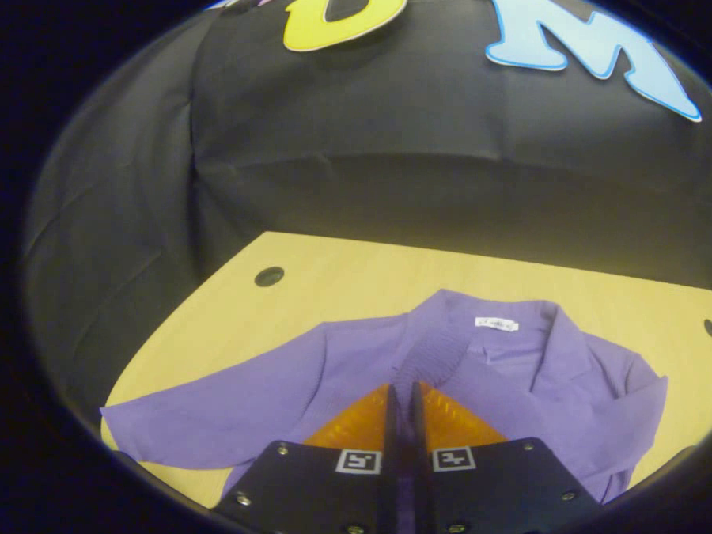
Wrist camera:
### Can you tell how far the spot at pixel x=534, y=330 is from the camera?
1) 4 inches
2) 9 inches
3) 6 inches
2

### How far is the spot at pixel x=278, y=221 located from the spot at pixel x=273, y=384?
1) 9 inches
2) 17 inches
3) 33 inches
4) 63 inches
2

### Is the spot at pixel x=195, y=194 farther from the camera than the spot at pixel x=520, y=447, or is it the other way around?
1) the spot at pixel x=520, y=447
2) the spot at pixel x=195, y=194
2

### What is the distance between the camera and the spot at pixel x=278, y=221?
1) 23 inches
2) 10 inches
1

